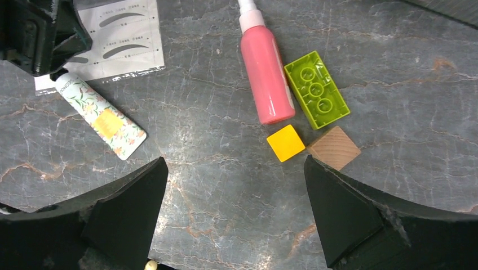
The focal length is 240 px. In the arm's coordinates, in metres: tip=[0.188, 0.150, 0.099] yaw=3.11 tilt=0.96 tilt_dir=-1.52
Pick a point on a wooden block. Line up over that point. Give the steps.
Wooden block: pixel (334, 149)
Going straight down, the gripper lands at: (247, 159)
Offset right in the picture ~ 0.075 m
Offset up in the picture ~ 0.008 m
Picture right, in the arm's axes = (cos(yaw), sin(yaw)) = (cos(3.11), sin(3.11)) = (-1.000, 0.032)
Picture up, in the arm's axes = (-sin(yaw), cos(yaw)) = (-0.032, -1.000)
Move = offset right * picture right + offset up * picture up = 0.075 * (-1.000, 0.032) + 0.008 * (-0.032, -1.000) = (-0.075, -0.006) m
Target = tip + move = (0.188, 0.150) + (-0.075, -0.006) = (0.113, 0.144) m
Length of the move = sqrt((-0.075)**2 + (-0.006)**2) = 0.075 m
Lined up already (within 0.02 m)? 0.075 >= 0.02, so no
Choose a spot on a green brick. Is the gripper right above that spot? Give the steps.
Green brick: pixel (314, 87)
Going straight down, the gripper lands at: (247, 159)
Offset right in the picture ~ 0.063 m
Offset up in the picture ~ 0.066 m
Picture right, in the arm's axes = (cos(yaw), sin(yaw)) = (cos(3.11), sin(3.11)) = (-1.000, 0.032)
Picture up, in the arm's axes = (-sin(yaw), cos(yaw)) = (-0.032, -1.000)
Move = offset right * picture right + offset up * picture up = 0.063 * (-1.000, 0.032) + 0.066 * (-0.032, -1.000) = (-0.065, -0.064) m
Target = tip + move = (0.188, 0.150) + (-0.065, -0.064) = (0.123, 0.086) m
Length of the move = sqrt((-0.065)**2 + (-0.064)**2) = 0.091 m
Lined up (within 0.02 m)? 0.091 >= 0.02, so no
